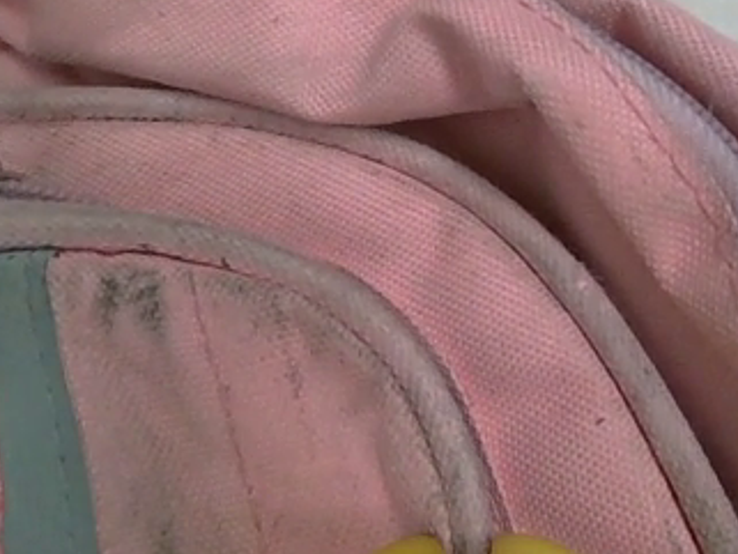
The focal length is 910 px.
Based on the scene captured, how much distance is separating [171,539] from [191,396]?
0.61 inches

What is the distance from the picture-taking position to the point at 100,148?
130 millimetres

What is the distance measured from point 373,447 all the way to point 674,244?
3.9 centimetres

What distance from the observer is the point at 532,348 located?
0.341ft

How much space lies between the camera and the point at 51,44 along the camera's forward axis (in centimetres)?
13.3

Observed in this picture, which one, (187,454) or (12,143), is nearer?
(187,454)

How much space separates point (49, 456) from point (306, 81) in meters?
0.055

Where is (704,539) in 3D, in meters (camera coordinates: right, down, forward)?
(0.036, 0.028, 0.094)

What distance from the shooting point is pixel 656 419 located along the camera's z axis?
0.323 feet

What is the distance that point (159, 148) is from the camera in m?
0.128

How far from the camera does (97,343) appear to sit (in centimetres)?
10.5

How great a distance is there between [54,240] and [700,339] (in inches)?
2.93

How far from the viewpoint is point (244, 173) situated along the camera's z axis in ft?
0.407

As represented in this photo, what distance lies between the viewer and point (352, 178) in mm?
119

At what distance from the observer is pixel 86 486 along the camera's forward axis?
0.103m

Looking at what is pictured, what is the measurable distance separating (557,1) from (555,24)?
0.046 feet

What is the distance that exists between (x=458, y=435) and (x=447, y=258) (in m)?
0.024

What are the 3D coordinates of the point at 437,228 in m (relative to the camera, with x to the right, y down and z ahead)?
(0.009, -0.006, 0.113)

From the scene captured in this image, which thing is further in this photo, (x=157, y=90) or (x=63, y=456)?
(x=157, y=90)

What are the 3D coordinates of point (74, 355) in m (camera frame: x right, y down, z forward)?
(-0.033, 0.009, 0.106)

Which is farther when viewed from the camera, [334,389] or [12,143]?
[12,143]
